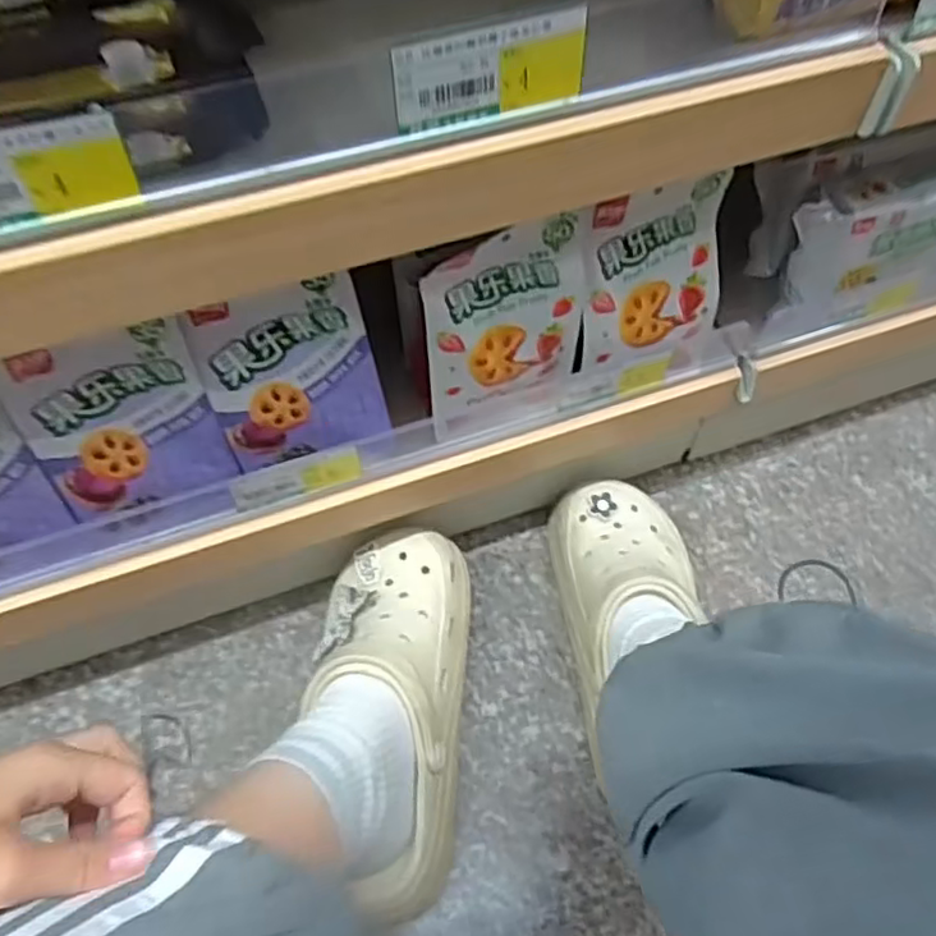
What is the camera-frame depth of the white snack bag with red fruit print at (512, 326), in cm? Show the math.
Opposite edges: (581, 213), (438, 436)
Actual span across the view ≈ 16.2 cm
Apparent span = √((581 - 438)² + (436 - 213)²) = 265 px
Focal length ≈ 780 px
Distance = focal length × actual span / apparent span = 780 × 16.2 / 265 = 47.7 cm
